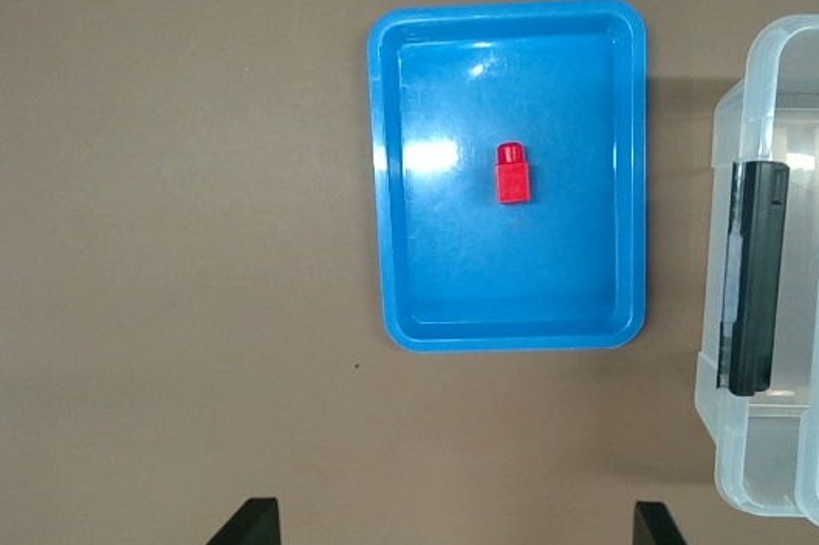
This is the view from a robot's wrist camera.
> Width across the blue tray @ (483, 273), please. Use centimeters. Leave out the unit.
26.5
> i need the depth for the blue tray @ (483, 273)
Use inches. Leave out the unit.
24.8
